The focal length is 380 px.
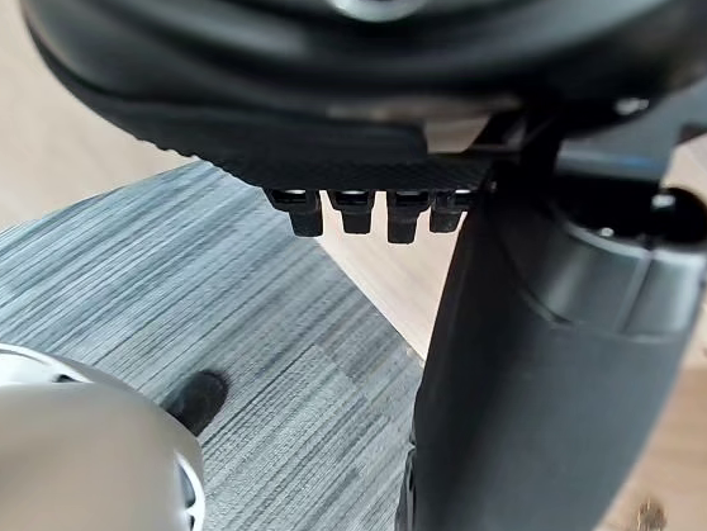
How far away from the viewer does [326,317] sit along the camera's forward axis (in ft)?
2.19

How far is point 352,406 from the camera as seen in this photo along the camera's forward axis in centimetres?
63.3

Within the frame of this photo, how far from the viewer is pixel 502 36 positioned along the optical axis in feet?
0.13

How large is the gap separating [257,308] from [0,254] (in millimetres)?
362

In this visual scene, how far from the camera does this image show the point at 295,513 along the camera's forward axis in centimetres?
56.6

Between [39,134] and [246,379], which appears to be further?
[246,379]

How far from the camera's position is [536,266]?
3.9cm

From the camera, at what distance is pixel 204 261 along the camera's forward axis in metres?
0.65

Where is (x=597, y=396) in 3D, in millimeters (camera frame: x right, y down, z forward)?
(28, 15, 41)

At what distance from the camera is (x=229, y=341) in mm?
619

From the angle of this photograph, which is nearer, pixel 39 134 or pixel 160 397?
pixel 39 134

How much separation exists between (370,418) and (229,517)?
0.26 meters

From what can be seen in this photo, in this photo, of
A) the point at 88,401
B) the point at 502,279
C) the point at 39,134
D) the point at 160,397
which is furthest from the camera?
the point at 160,397

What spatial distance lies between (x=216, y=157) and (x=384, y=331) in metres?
0.64

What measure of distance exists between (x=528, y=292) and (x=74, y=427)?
22.0cm

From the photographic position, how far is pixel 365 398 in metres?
0.64

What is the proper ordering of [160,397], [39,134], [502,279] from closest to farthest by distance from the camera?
1. [502,279]
2. [39,134]
3. [160,397]

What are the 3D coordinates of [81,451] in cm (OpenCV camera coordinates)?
(-12.3, 8.5, 17.4)

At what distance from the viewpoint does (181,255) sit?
2.102 ft

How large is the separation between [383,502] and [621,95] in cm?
69.5

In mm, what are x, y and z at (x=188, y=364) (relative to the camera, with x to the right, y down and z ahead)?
(-254, 154, 595)

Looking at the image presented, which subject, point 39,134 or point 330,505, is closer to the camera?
point 39,134

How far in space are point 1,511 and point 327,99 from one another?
0.19 m
